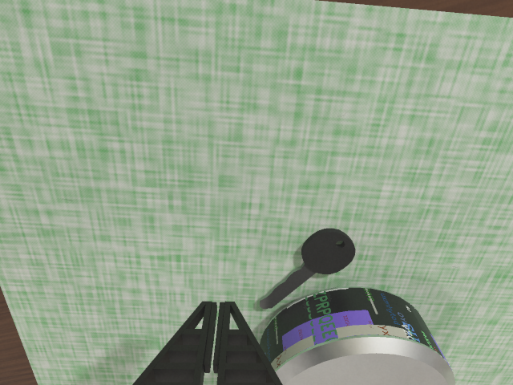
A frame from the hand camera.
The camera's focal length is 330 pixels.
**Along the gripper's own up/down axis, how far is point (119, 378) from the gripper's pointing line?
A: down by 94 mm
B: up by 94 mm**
A

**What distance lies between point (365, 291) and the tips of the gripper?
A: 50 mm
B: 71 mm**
B

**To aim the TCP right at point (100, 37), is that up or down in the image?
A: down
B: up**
B

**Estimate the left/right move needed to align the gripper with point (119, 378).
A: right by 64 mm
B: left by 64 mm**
B

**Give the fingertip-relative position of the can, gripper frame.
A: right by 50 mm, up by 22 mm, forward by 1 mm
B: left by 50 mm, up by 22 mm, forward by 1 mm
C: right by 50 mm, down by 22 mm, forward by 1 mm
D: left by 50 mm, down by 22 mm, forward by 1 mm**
C

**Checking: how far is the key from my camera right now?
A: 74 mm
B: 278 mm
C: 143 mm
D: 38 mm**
C

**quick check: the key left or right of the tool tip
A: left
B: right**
B

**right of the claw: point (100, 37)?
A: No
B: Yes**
A

